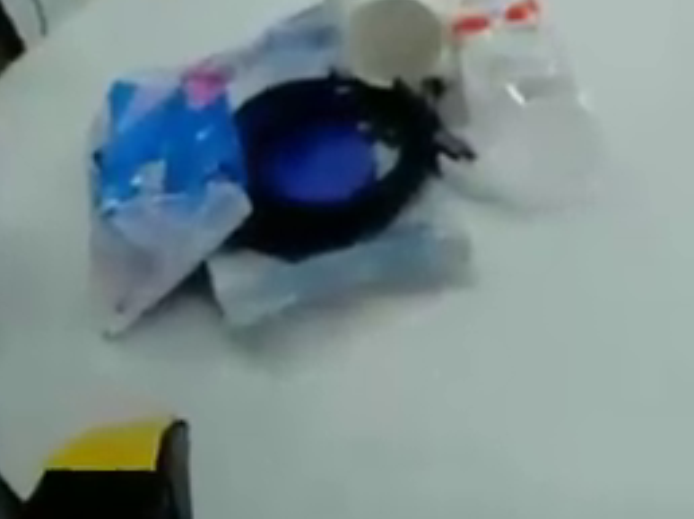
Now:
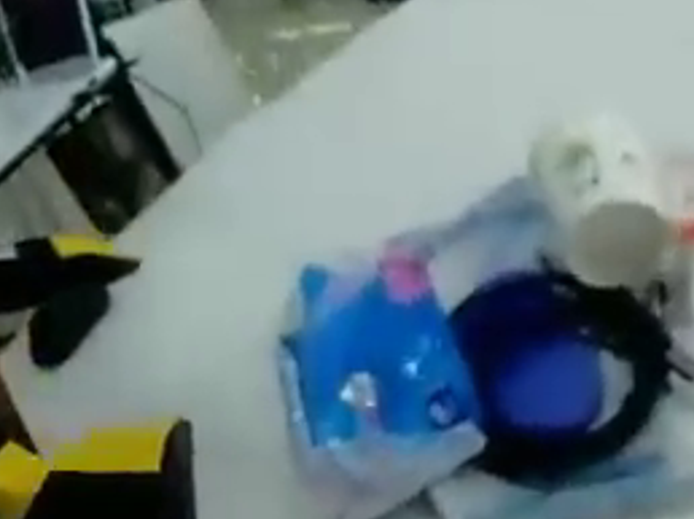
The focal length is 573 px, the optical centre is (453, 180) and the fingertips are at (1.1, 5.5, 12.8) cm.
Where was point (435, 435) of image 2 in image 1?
[205, 197]
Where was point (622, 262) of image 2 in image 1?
[397, 57]
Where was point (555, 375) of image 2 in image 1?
[329, 159]
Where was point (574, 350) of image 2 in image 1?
[350, 141]
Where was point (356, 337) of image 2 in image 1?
[153, 138]
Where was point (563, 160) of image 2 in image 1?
out of view
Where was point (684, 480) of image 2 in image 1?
[444, 243]
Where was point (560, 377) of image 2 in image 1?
[334, 162]
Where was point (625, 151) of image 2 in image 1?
out of view
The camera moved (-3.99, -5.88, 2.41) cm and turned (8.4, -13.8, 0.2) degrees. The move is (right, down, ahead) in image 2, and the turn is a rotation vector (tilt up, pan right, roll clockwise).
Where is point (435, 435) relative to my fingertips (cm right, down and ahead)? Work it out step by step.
In image 1: (205, 197)
Lens distortion: too large to triangulate
Estimated depth ≈ 20.8 cm
Right of the camera ≈ -0.7 cm
Down from the camera ≈ 10.0 cm
Offset = (right, down, depth) − fingertips = (-0.7, 10.0, 20.8) − (1.1, 5.5, 12.8) = (-1.8, 4.5, 8.0) cm
If I closed now, would that point be between the fingertips? no
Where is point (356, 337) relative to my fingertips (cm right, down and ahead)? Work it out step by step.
In image 1: (153, 138)
Lens distortion: too large to triangulate
Estimated depth ≈ 27.5 cm
Right of the camera ≈ -4.8 cm
Down from the camera ≈ 7.8 cm
Offset = (right, down, depth) − fingertips = (-4.8, 7.8, 27.5) − (1.1, 5.5, 12.8) = (-5.9, 2.3, 14.7) cm
If I closed now, would that point be between the fingertips? no
